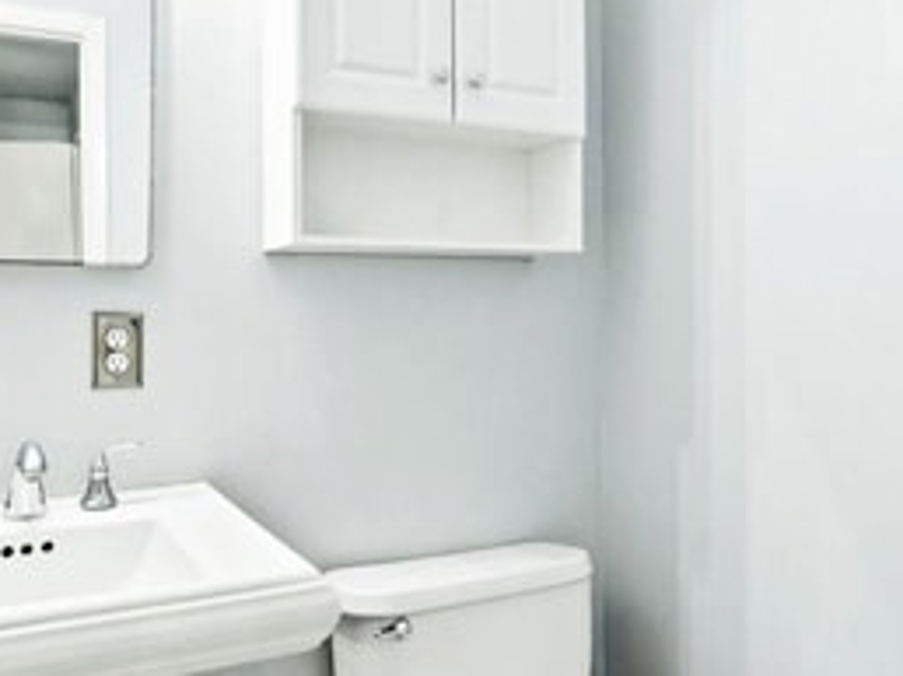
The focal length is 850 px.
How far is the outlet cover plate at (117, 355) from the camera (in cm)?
133.4
